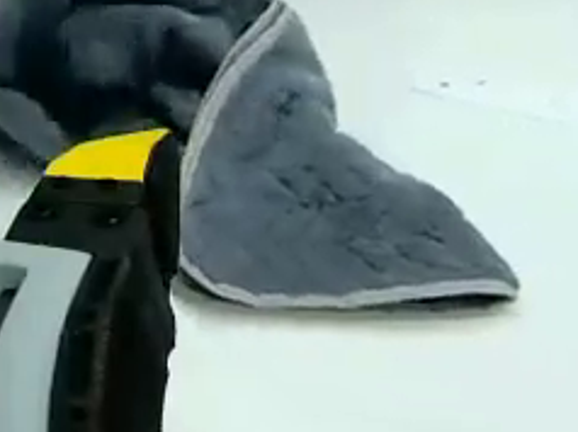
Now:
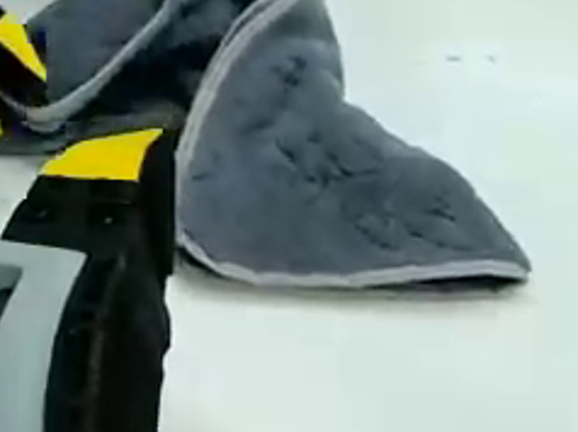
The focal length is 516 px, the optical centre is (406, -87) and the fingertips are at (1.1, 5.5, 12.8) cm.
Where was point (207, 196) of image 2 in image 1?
[205, 222]
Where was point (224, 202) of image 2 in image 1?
[222, 227]
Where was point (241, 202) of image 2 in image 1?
[239, 227]
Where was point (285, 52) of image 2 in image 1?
[277, 83]
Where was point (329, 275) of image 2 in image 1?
[323, 296]
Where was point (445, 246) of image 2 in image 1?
[435, 266]
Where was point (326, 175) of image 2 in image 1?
[320, 201]
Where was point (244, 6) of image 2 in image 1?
[237, 34]
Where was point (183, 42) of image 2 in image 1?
[179, 68]
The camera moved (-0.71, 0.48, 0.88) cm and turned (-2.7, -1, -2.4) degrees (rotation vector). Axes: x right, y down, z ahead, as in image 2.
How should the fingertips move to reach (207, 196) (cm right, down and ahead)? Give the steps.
Same point in image 1: (205, 222)
Lens distortion: too large to triangulate
Depth by eye: about 20.3 cm
Right of the camera: about -9.4 cm
Down from the camera: about 13.4 cm
From the fingertips = (right, down, depth) - fingertips = (-9.4, 13.4, 20.3) - (1.1, 5.5, 12.8) = (-10.5, 7.9, 7.5) cm
Between the fingers? no
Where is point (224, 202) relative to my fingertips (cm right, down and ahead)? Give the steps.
Same point in image 1: (222, 227)
Lens distortion: too large to triangulate
Depth by eye: about 20.3 cm
Right of the camera: about -8.5 cm
Down from the camera: about 13.6 cm
From the fingertips = (right, down, depth) - fingertips = (-8.5, 13.6, 20.3) - (1.1, 5.5, 12.8) = (-9.6, 8.1, 7.5) cm
Between the fingers? no
